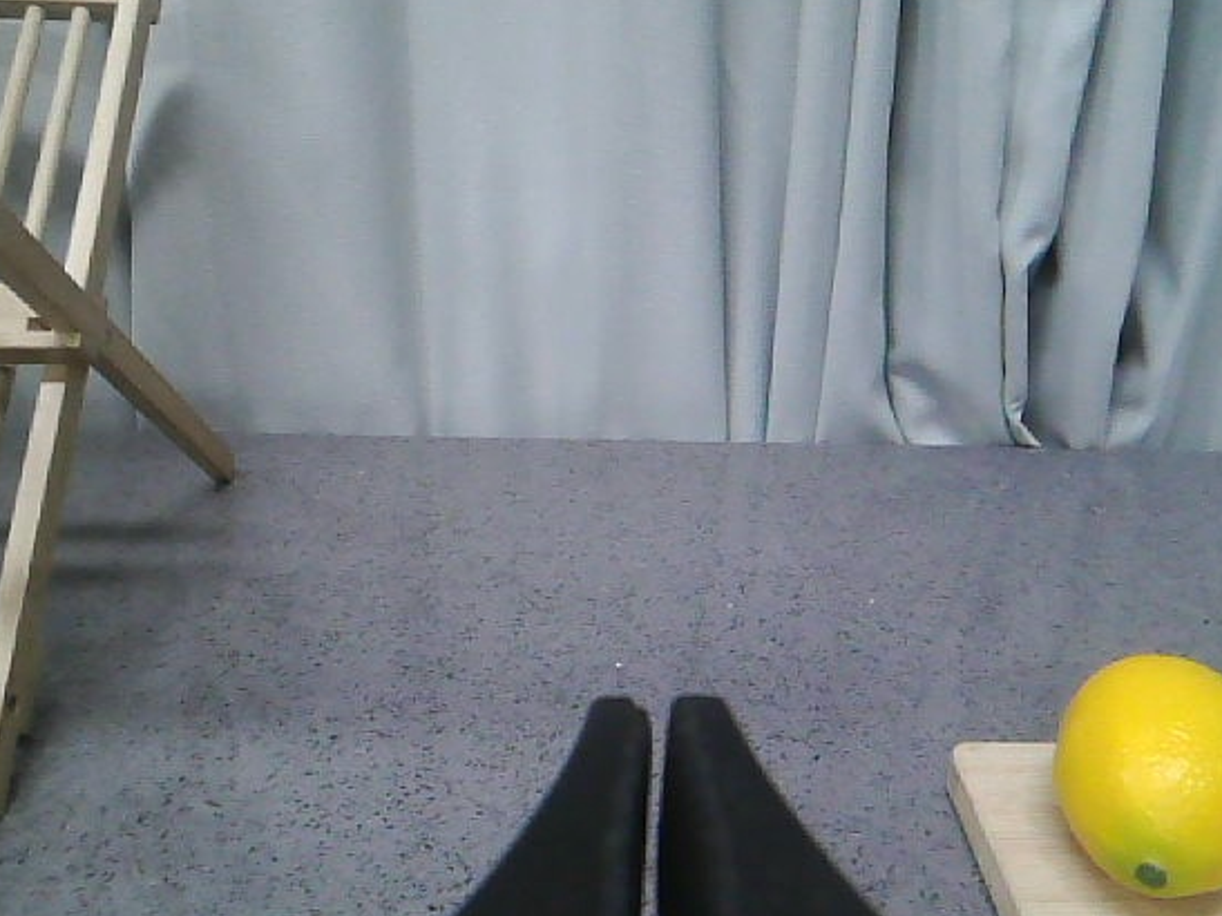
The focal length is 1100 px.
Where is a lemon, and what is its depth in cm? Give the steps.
Location: (1167, 780)
Opposite edges: (1166, 655), (1166, 897)
Span in pixels = 897 − 655 = 242 px
True span ≈ 7.8 cm
Distance = focal length × true span / span in pixels = 1100 × 7.8 / 242 = 35.5 cm
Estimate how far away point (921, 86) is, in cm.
63.5
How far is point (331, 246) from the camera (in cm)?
65.9
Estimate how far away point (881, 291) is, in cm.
68.7
